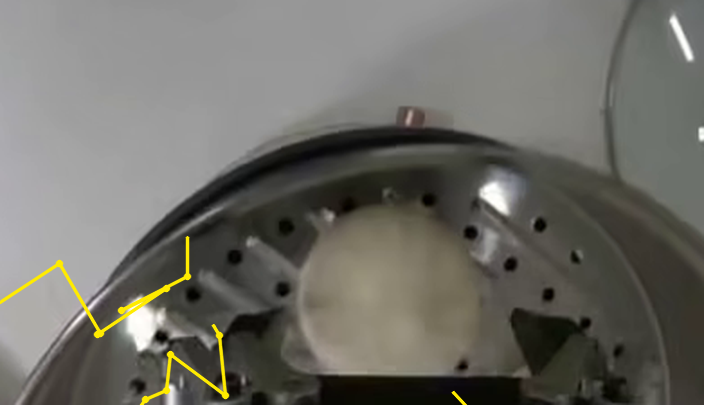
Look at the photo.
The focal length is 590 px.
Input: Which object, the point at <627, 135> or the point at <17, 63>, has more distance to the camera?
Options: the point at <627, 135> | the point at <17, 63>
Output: the point at <627, 135>
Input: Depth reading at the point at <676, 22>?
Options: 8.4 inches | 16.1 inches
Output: 16.1 inches
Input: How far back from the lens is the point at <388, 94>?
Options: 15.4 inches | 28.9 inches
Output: 15.4 inches
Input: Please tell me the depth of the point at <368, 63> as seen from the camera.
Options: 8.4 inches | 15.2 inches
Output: 15.2 inches
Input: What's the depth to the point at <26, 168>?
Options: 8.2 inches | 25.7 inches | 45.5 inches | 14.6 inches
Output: 14.6 inches
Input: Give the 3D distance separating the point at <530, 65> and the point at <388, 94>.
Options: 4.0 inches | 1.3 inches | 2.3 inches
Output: 4.0 inches
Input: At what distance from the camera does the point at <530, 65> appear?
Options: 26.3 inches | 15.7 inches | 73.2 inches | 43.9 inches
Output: 15.7 inches
